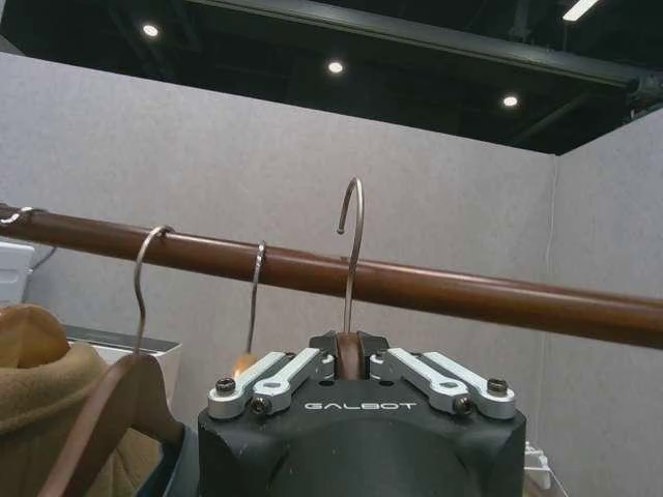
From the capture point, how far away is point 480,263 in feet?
6.394

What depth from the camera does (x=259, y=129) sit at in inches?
75.77

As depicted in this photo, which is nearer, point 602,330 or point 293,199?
point 602,330

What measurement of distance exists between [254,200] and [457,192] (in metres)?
0.979

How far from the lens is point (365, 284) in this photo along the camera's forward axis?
226 millimetres

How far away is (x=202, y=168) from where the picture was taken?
6.207 ft

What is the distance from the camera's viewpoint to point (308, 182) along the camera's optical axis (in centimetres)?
192.3

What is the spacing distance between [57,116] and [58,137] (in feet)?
0.321

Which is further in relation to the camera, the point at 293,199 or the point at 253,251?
the point at 293,199

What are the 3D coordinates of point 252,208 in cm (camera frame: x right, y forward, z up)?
(-34.6, 189.5, 20.0)

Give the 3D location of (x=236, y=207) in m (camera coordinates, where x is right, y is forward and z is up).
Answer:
(-0.417, 1.891, 0.205)

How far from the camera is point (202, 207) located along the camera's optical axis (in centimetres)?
187.9

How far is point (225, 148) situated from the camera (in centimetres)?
190.7

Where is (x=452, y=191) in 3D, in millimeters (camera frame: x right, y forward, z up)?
(613, 1971, 295)

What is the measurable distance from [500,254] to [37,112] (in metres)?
2.271

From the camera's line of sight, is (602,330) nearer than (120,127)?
Yes

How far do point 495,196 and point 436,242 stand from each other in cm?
38.3

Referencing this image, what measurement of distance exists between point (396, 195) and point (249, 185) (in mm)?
700

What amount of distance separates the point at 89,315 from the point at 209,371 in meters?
0.594

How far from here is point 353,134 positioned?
195.8cm

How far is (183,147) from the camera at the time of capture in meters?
1.893
